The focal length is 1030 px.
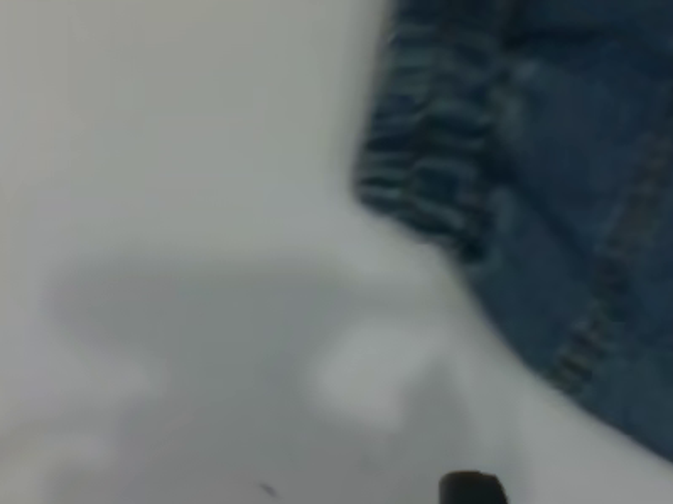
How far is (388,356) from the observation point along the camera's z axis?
0.33 meters

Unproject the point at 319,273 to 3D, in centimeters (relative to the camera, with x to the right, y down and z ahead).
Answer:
(-0.5, 0.7, 33.5)

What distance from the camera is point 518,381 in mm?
337

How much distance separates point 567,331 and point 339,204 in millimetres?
85

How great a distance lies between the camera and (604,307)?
33.1cm

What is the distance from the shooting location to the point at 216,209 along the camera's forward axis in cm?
33.5

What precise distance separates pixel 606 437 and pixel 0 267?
201 millimetres

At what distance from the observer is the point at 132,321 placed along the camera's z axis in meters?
0.33

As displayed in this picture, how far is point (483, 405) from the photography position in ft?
1.10

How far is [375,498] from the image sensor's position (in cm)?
32.5

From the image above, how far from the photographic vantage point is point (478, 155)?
331 millimetres

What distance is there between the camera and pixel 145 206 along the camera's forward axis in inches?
13.09

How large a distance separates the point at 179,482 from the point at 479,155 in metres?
0.14

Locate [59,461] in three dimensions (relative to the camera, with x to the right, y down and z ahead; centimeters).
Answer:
(-8.4, 6.4, 31.6)

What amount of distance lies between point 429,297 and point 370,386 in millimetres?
36

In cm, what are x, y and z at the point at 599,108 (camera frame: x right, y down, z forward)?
(8.4, -4.6, 33.0)

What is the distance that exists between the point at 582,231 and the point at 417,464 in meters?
0.09

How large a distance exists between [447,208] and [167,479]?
12.3 cm
